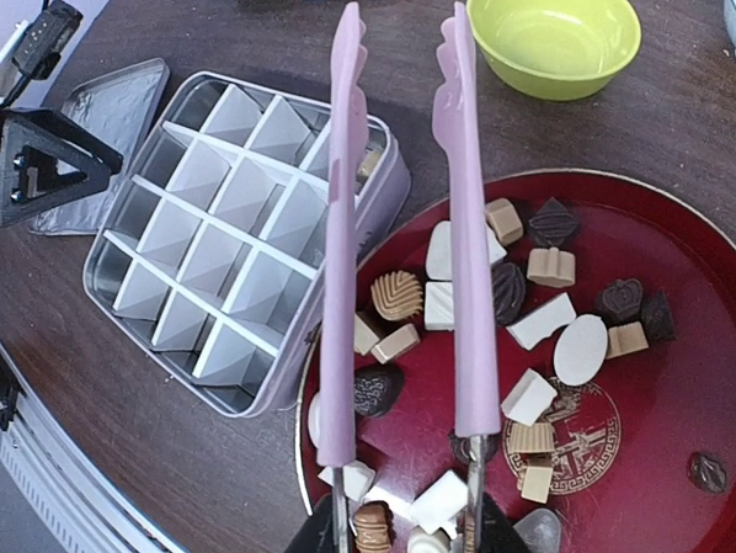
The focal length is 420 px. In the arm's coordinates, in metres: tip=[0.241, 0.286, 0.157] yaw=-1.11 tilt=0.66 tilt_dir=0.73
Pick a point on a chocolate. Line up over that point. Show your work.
Chocolate: at (378, 383)
Going straight down, the gripper lands at: (454, 437)
Error right in the image ≈ -0.041 m
Error up in the image ≈ 0.032 m
Image right, in the arm's axes = (cos(yaw), sin(yaw)) = (cos(-1.11), sin(-1.11)) = (0.445, -0.896)
Image up, in the arm's axes = (-sin(yaw), cos(yaw)) = (0.896, 0.445)
Move = error right × image right + error up × image up = -0.041 × (0.445, -0.896) + 0.032 × (0.896, 0.445) = (0.010, 0.051) m
Target = tip + move = (0.241, 0.286) + (0.010, 0.051) = (0.251, 0.337) m
Distance to move = √(0.010² + 0.051²) = 0.052 m
Lined up to begin with (within 0.02 m)? 0.052 ≥ 0.02, so no
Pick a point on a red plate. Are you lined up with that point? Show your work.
Red plate: at (704, 392)
Going straight down, the gripper lands at: (454, 437)
Error right in the image ≈ 0.156 m
Error up in the image ≈ 0.012 m
Image right, in the arm's axes = (cos(yaw), sin(yaw)) = (cos(-1.11), sin(-1.11)) = (0.445, -0.896)
Image up, in the arm's axes = (-sin(yaw), cos(yaw)) = (0.896, 0.445)
Move = error right × image right + error up × image up = 0.156 × (0.445, -0.896) + 0.012 × (0.896, 0.445) = (0.080, -0.134) m
Target = tip + move = (0.241, 0.286) + (0.080, -0.134) = (0.321, 0.152) m
Distance to move = √(0.080² + (-0.134)²) = 0.156 m
Lined up (within 0.02 m)? 0.156 ≥ 0.02, so no
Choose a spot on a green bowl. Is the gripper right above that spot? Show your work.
Green bowl: at (556, 47)
Going straight down, the gripper lands at: (454, 437)
Error right in the image ≈ 0.090 m
Error up in the image ≈ 0.255 m
Image right, in the arm's axes = (cos(yaw), sin(yaw)) = (cos(-1.11), sin(-1.11)) = (0.445, -0.896)
Image up, in the arm's axes = (-sin(yaw), cos(yaw)) = (0.896, 0.445)
Move = error right × image right + error up × image up = 0.090 × (0.445, -0.896) + 0.255 × (0.896, 0.445) = (0.269, 0.033) m
Target = tip + move = (0.241, 0.286) + (0.269, 0.033) = (0.510, 0.319) m
Distance to move = √(0.269² + 0.033²) = 0.271 m
Lined up (within 0.02 m)? 0.271 ≥ 0.02, so no
